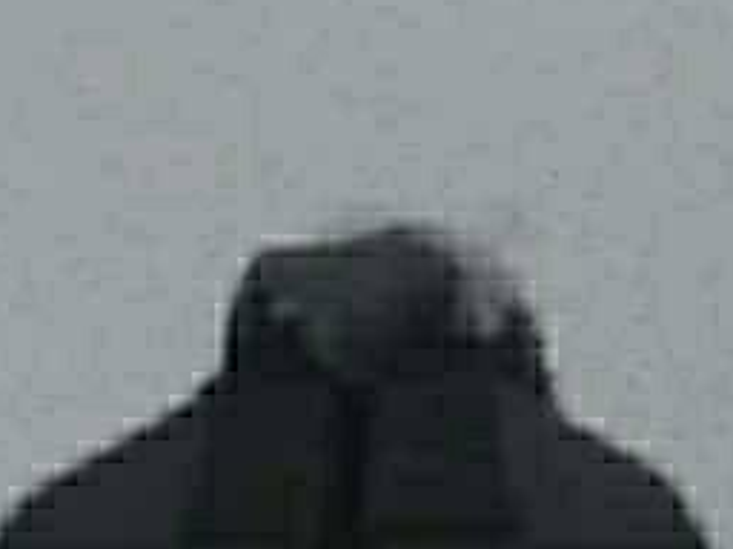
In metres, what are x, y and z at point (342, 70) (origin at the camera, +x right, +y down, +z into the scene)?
(-0.008, -0.068, 0.611)

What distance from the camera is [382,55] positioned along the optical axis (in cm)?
61.0

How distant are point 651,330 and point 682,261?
0.026 metres

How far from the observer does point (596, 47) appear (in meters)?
0.574

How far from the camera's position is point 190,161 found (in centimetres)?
59.7

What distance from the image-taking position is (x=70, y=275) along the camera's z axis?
0.568 m

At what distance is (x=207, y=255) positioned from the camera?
55.4cm

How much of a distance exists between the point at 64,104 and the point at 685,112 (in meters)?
0.231

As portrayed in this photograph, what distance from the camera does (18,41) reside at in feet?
2.296

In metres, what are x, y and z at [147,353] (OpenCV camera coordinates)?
(-0.062, 0.022, 0.526)

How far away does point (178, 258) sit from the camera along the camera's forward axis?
1.829ft

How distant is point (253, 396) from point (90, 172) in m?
0.490

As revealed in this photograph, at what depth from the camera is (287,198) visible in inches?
22.19

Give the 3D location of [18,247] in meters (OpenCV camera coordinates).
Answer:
(-0.111, -0.009, 0.590)

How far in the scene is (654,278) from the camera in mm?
482

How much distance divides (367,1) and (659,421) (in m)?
0.247

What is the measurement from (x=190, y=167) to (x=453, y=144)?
9.0 cm

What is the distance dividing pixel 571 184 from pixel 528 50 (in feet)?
0.248
